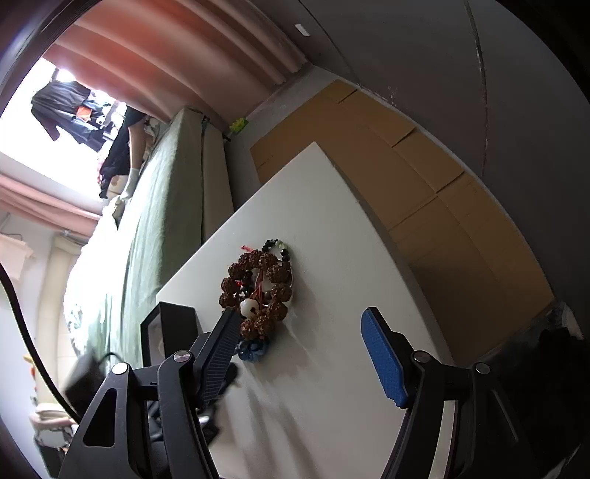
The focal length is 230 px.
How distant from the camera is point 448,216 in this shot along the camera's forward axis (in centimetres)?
50.5

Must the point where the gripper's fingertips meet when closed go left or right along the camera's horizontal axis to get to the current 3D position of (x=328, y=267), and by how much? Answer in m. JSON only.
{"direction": "right", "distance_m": 0.025}

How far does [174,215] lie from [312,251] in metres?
0.57

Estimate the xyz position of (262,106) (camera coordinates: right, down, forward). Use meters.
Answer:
(-0.247, -1.016, 1.320)

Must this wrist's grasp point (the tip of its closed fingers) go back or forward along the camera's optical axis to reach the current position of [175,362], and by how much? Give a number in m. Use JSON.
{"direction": "back", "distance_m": 0.061}

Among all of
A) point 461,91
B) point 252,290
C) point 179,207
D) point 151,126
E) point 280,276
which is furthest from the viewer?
point 151,126

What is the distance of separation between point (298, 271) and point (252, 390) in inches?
5.39

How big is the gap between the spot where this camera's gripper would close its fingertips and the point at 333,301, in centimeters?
5.9

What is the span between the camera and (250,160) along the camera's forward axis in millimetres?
1164

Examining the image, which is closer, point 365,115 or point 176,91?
point 365,115

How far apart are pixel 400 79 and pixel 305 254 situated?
0.67 m

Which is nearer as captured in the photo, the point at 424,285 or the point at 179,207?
the point at 424,285

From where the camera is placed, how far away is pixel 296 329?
196 millimetres

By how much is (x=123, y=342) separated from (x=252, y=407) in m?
0.63

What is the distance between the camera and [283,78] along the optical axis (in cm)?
117.3

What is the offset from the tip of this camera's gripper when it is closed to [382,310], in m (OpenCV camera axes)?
(0.060, 0.005, 0.025)

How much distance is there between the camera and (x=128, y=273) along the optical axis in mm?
665

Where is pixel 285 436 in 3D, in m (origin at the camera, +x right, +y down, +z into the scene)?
(-0.013, 0.175, 0.166)

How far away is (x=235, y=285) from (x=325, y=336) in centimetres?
11.0

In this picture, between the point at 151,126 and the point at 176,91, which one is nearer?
the point at 176,91

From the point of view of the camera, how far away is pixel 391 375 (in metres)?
0.07

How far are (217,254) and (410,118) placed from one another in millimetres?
799

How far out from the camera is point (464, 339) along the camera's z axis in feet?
1.31

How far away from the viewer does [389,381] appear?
0.236ft

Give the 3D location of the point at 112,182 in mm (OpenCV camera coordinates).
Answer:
(-1592, -610, 1391)

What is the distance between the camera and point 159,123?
3.886 ft

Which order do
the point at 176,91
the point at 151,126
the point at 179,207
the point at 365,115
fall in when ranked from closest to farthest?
the point at 179,207
the point at 365,115
the point at 176,91
the point at 151,126
